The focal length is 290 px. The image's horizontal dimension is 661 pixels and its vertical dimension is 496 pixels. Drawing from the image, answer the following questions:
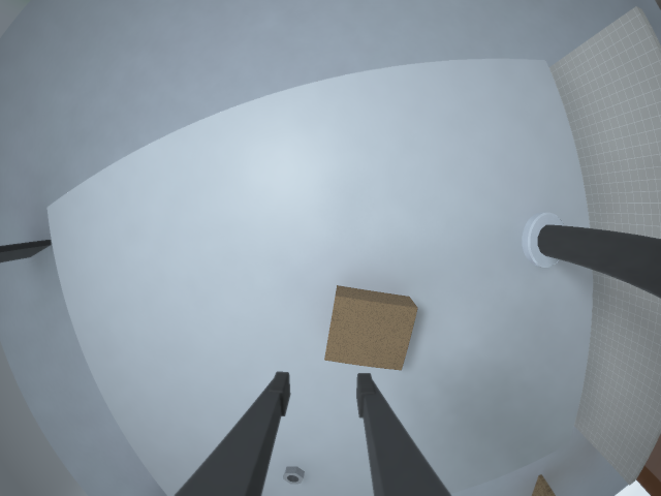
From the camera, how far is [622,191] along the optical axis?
314 millimetres

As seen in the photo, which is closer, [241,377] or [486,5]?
[241,377]

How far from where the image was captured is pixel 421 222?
39.8 cm

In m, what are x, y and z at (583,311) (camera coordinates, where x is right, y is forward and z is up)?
(0.489, 0.392, -0.123)

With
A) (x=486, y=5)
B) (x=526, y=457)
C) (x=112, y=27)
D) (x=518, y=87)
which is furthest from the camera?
(x=112, y=27)

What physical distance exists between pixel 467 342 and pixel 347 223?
0.899 feet

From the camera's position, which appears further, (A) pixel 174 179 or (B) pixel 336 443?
(B) pixel 336 443

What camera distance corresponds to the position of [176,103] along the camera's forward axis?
1.28 metres

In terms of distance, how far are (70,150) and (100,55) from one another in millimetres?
741

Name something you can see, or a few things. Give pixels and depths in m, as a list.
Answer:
- box [370,328]: 0.360 m
- nut [292,477]: 0.458 m

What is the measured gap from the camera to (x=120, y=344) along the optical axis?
46.0 cm

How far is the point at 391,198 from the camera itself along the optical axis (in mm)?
397

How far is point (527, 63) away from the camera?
0.35 m

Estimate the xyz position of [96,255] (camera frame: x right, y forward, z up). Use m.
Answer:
(-0.471, 0.442, -0.016)

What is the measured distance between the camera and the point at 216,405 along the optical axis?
456 mm

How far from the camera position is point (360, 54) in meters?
1.20

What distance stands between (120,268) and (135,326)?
115mm

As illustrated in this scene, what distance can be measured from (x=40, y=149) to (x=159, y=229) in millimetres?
2423
